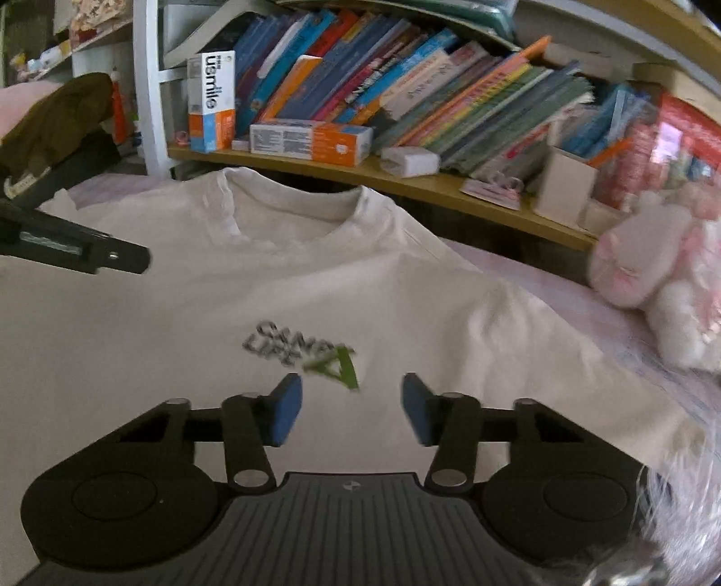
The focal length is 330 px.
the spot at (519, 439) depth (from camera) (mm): 68
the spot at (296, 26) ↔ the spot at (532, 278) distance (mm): 412
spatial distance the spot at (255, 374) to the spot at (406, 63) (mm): 357
